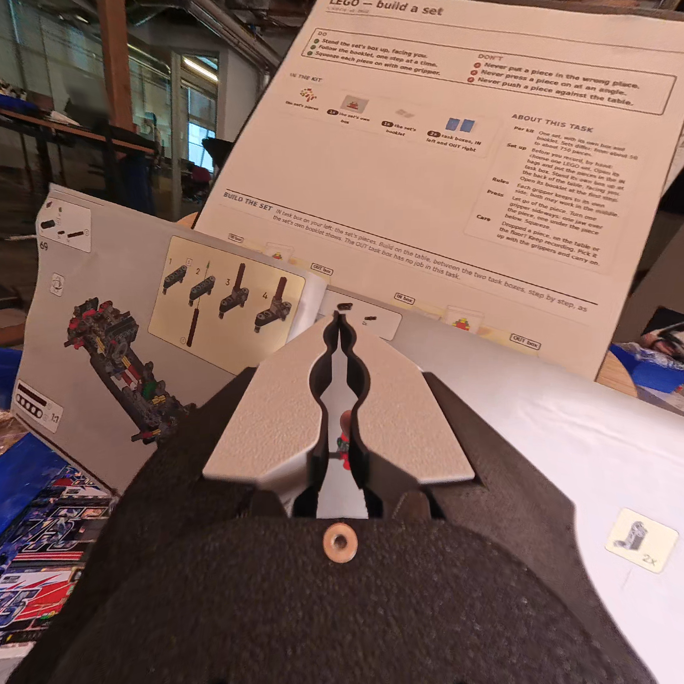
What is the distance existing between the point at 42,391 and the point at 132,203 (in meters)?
3.51

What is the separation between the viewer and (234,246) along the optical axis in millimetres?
171

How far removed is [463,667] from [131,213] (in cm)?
26.5

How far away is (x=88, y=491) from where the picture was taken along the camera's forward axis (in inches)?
13.92

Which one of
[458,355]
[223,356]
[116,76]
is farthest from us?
[116,76]

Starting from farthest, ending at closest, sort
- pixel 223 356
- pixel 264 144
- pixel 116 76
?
pixel 116 76 → pixel 264 144 → pixel 223 356

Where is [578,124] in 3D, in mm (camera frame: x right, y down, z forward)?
(150, -137, 182)

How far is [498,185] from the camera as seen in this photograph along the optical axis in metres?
0.18

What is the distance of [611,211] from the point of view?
16.8 centimetres

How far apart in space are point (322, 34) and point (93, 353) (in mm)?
312

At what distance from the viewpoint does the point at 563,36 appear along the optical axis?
196 millimetres

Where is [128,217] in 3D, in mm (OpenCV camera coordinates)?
(-148, -86, 199)

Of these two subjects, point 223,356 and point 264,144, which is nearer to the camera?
point 223,356

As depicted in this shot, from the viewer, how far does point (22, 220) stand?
9.431ft

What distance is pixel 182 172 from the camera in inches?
194.17

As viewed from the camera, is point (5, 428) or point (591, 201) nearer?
point (591, 201)

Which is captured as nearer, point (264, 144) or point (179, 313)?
point (179, 313)

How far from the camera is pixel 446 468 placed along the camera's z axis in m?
0.07

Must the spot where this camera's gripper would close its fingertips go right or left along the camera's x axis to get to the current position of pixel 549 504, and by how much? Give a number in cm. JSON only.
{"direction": "right", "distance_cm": 4.3}

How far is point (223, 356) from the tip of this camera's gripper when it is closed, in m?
0.08

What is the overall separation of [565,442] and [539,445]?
0.042 feet

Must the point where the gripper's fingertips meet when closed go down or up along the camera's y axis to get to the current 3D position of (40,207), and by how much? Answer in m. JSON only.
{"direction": "up", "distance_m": 1.453}

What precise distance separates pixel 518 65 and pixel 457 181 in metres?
0.10

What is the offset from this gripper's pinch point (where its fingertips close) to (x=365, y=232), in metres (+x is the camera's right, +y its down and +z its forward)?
(0.016, -0.059, 0.041)

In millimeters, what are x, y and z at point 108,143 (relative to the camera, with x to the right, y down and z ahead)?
(-1916, -1624, 2351)

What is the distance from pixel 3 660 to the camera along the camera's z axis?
232 millimetres

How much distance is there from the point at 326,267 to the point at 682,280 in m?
4.76
